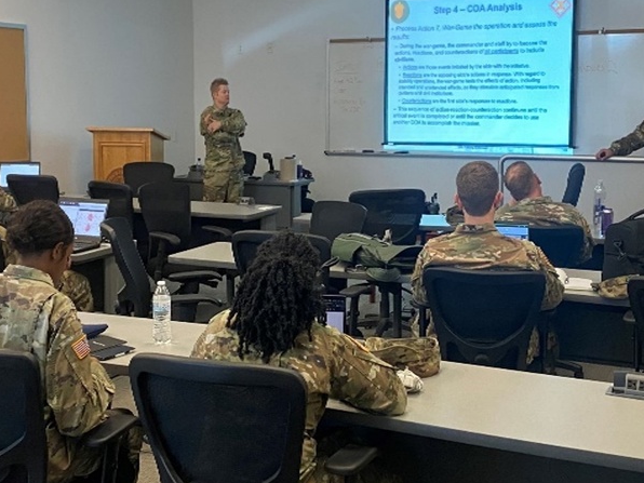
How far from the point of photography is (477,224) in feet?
12.3

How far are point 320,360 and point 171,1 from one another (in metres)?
8.40

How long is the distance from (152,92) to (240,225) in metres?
3.30

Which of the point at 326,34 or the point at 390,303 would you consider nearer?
the point at 390,303

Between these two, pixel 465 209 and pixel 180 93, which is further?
pixel 180 93

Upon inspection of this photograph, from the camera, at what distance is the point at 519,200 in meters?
4.99

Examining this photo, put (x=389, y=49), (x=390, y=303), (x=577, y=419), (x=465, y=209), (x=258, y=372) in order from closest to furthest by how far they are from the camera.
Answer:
(x=258, y=372)
(x=577, y=419)
(x=465, y=209)
(x=390, y=303)
(x=389, y=49)

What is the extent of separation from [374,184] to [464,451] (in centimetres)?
719

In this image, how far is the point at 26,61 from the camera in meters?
7.85

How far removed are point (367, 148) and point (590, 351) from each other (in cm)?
543

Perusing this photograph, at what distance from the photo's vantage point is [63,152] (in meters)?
8.37

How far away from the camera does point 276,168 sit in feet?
32.8

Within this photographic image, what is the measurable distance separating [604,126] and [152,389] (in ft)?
24.0

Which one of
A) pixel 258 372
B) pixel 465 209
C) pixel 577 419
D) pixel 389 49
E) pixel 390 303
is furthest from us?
pixel 389 49

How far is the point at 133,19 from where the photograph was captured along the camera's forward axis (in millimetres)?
9205

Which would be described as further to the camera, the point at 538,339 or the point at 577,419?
the point at 538,339

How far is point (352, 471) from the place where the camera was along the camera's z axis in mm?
2052

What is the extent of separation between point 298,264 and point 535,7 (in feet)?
23.3

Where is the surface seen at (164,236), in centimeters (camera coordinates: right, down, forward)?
(-109, -4, 613)

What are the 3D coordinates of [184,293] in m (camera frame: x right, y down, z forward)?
(-0.82, 0.31, 5.33)

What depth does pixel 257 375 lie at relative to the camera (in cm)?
189

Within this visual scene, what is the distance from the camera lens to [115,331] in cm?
323

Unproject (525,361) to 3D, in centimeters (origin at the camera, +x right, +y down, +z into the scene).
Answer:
(80, 47, 359)
